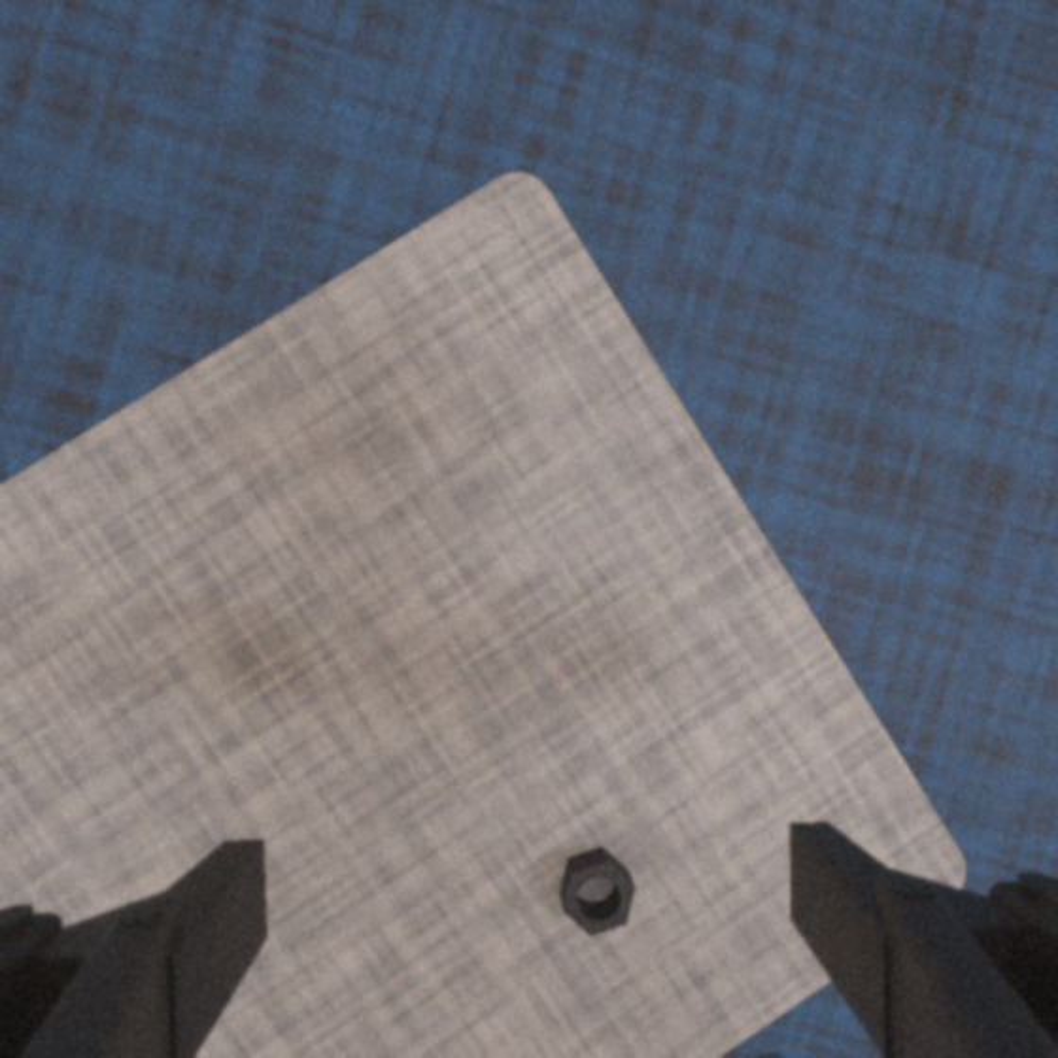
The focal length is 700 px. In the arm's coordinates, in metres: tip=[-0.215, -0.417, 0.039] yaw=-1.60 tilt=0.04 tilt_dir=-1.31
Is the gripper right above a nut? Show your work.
Nut: pixel (605, 907)
Going straight down, the gripper lands at: (510, 702)
Offset right in the picture ≈ 0.027 m
Offset up in the picture ≈ -0.061 m
Picture right, in the arm's axes = (cos(yaw), sin(yaw)) = (cos(-1.60), sin(-1.60)) = (-0.029, -1.000)
Picture up, in the arm's axes = (-sin(yaw), cos(yaw)) = (1.000, -0.029)
Move = offset right * picture right + offset up * picture up = 0.027 * (-0.029, -1.000) + (-0.061) * (1.000, -0.029) = (-0.062, -0.025) m
New position = tip + move = (-0.215, -0.417) + (-0.062, -0.025) = (-0.277, -0.442) m
Distance to move = sqrt((-0.062)^2 + (-0.025)^2) = 0.067 m
Lined up (within 0.02 m)? 0.067 >= 0.02, so no
